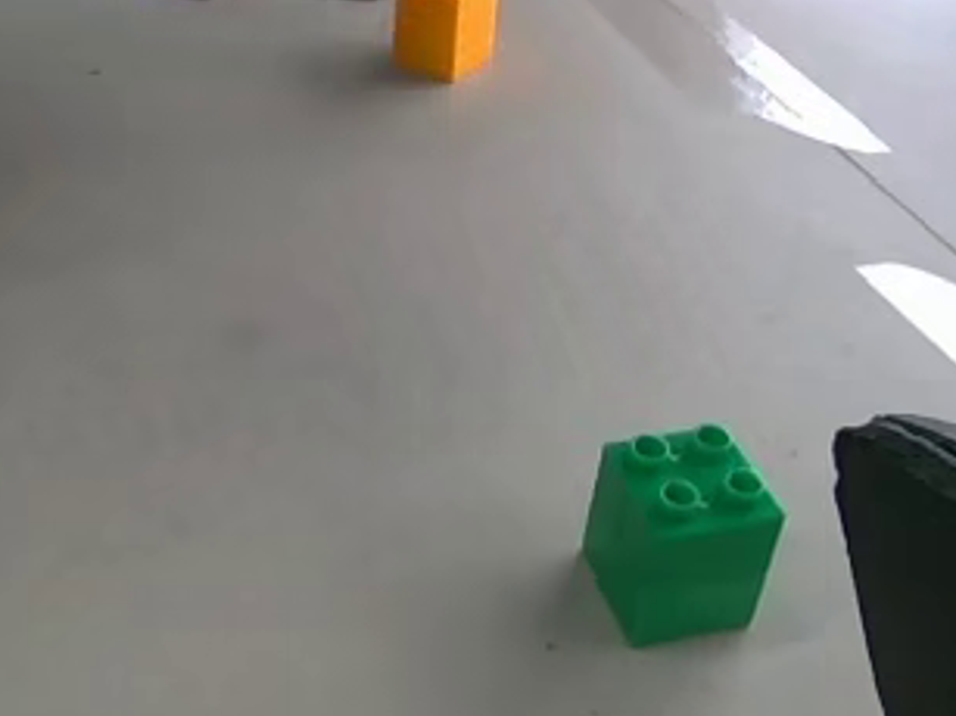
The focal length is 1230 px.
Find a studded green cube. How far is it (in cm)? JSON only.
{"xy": [683, 530], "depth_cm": 26.1}
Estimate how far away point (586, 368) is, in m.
0.356
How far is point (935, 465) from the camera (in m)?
0.086
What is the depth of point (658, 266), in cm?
39.9
